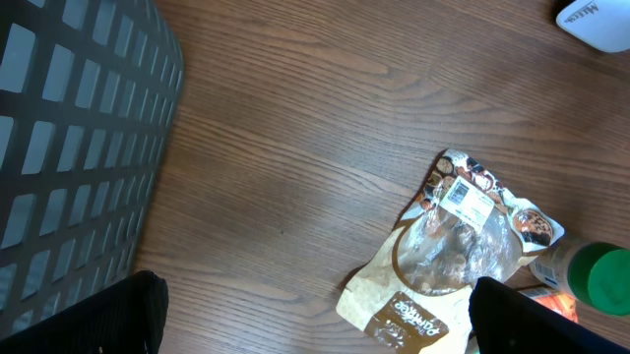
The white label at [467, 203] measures 2 inches across.
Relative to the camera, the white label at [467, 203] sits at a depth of 14 inches.
